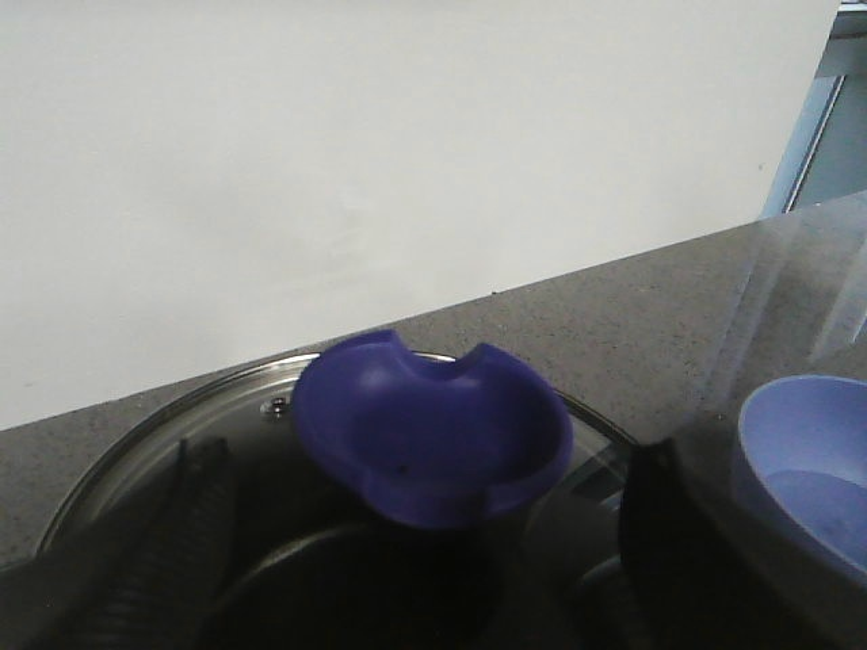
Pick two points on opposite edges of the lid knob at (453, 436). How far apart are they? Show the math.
Physical size ≈ 5.9 cm
Edges: (292, 412), (571, 454)
Size in the image = √((571 − 292)² + (454 − 412)²) = 282 px
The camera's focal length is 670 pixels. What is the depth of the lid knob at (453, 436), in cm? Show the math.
Distance from the camera = focal length × physical size ÷ size in the image = 670 × 5.9 ÷ 282 = 14.0 cm
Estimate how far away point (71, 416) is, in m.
0.39
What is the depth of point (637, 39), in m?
0.49
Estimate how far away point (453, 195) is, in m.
0.48
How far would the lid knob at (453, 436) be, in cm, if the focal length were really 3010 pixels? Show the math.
Distance from the camera = focal length × physical size ÷ size in the image = 3010 × 5.9 ÷ 282 = 63.0 cm
